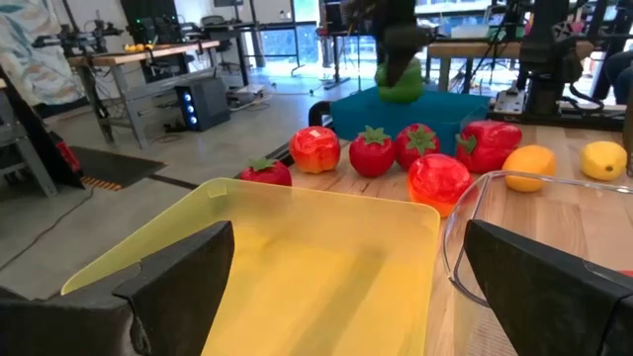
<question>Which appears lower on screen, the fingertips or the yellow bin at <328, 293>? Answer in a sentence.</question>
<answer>The yellow bin at <328, 293> is lower in the photo.</answer>
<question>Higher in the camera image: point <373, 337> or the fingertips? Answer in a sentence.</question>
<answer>The fingertips are higher in the camera image.</answer>
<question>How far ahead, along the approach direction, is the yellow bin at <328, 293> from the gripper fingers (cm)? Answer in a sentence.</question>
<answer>Projected onto the approach axis, the distance from the fingertips to the yellow bin at <328, 293> comes to 14.5 centimeters.</answer>
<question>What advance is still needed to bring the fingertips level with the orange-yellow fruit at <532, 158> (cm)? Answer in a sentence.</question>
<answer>In the gripper's forward direction, the gap from the tips to the orange-yellow fruit at <532, 158> measures 29.0 centimeters.</answer>
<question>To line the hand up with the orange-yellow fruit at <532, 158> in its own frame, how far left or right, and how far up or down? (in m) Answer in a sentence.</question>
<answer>To line the gripper up with the orange-yellow fruit at <532, 158> in its own frame, it should move 0.257 meters to the right and 0.054 meters down.</answer>
